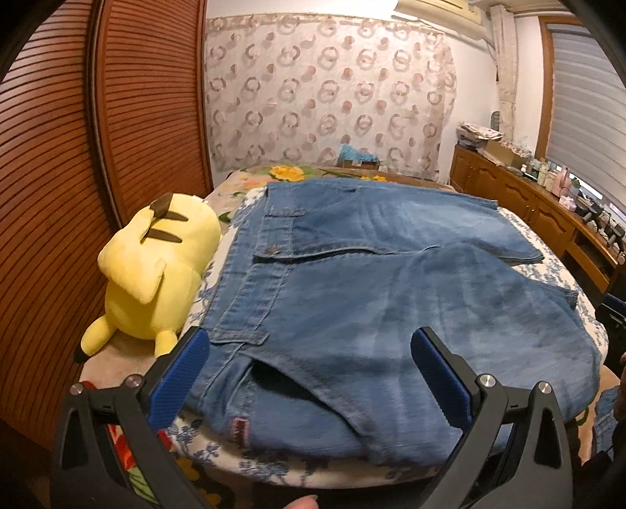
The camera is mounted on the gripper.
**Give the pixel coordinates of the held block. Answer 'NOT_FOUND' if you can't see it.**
NOT_FOUND

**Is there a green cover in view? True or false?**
false

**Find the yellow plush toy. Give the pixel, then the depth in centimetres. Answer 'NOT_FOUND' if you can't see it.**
157,274, 39.1 cm

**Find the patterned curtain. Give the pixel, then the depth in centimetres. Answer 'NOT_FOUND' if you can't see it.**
329,90, 169.2 cm

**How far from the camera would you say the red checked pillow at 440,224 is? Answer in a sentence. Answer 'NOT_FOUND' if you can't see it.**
NOT_FOUND

